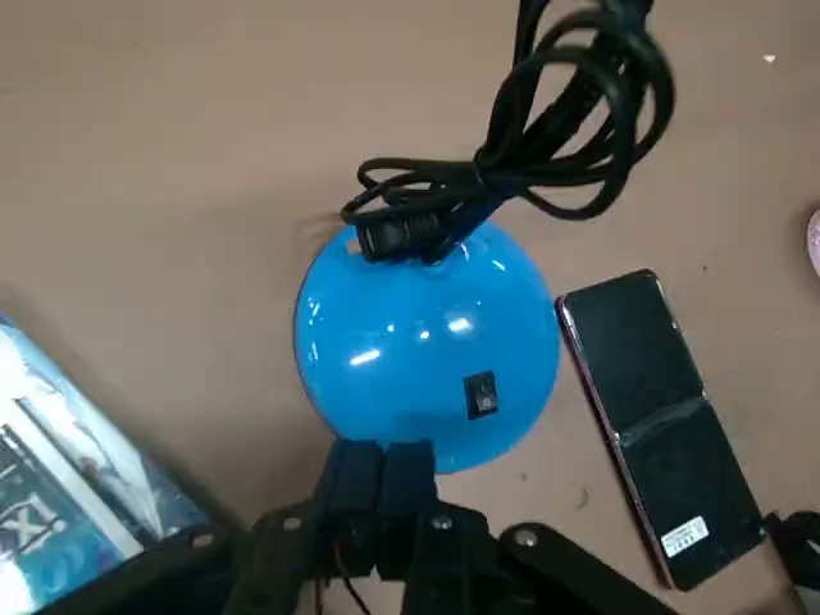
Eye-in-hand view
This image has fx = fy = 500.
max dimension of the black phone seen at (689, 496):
16.7 cm
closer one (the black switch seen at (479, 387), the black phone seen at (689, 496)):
the black switch
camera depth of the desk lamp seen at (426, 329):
25.3 cm
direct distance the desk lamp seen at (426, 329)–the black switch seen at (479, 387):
4.7 cm
